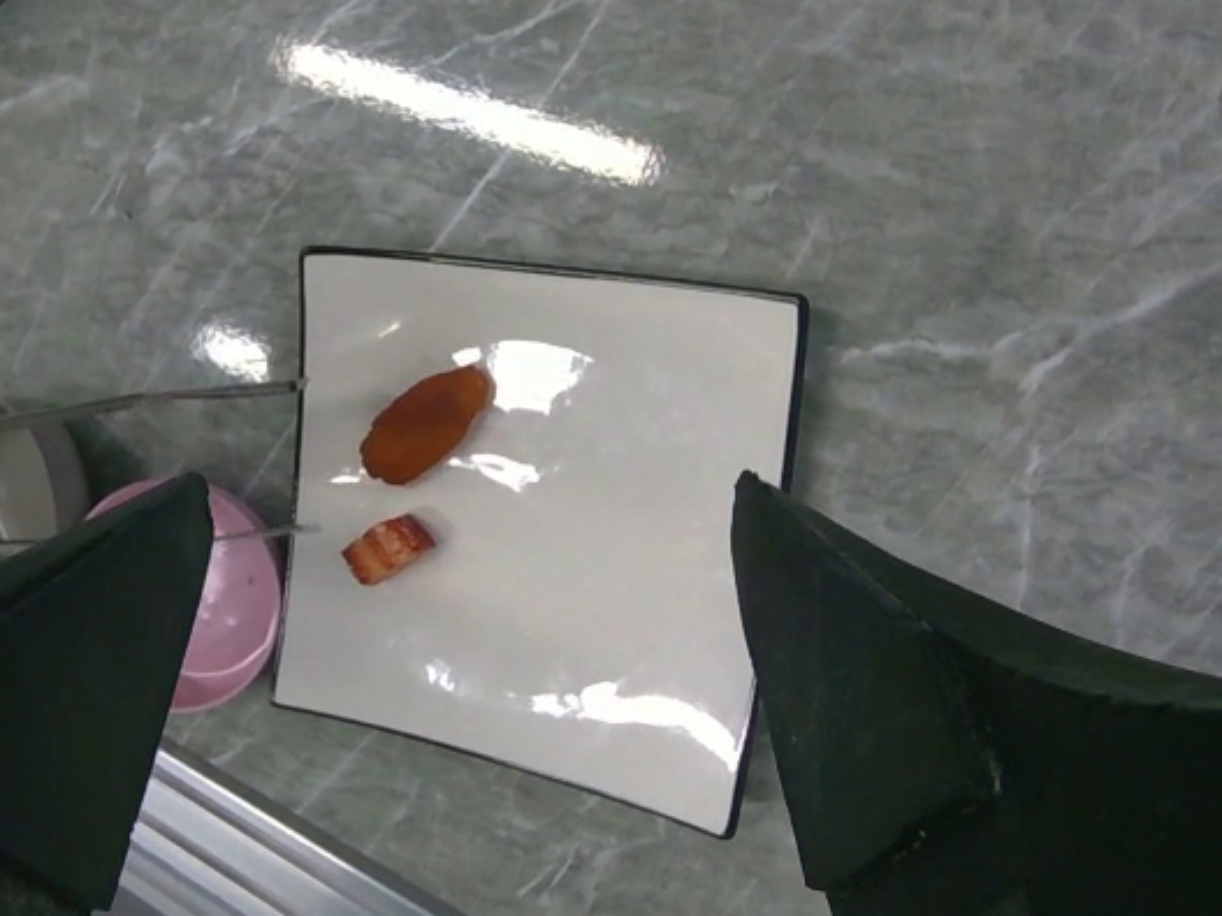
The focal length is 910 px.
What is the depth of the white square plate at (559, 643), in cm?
39.2
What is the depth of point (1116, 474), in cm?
32.3
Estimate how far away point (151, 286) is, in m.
0.459
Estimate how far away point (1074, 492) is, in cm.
32.8
